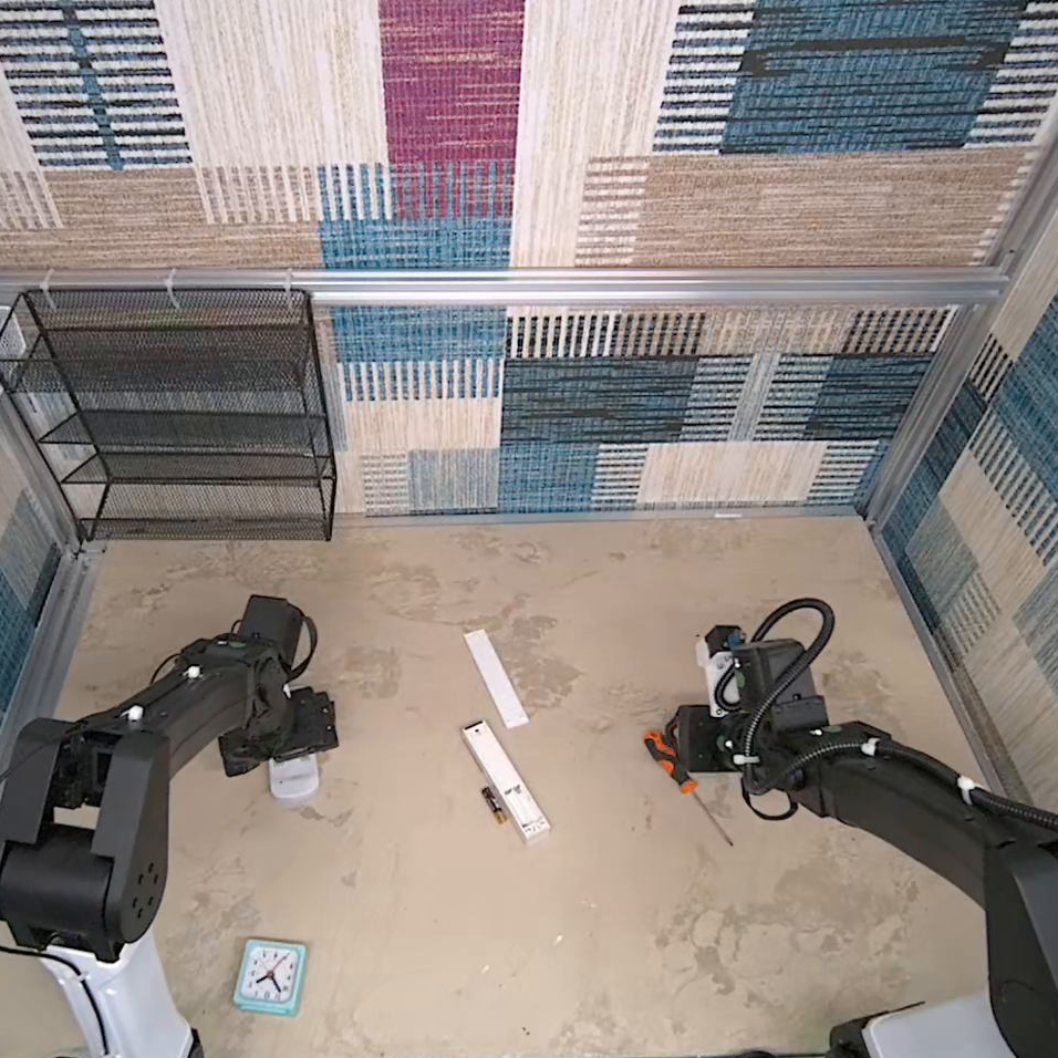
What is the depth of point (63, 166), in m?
0.87
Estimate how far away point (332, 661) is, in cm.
108.3
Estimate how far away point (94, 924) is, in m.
0.49
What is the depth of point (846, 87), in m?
0.84
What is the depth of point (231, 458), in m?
1.20
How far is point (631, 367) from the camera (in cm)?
110.3
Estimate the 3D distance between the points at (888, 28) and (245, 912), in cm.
107.8
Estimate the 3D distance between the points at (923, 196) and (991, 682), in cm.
57.9
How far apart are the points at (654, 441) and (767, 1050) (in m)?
0.78
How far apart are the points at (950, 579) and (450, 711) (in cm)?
69.4
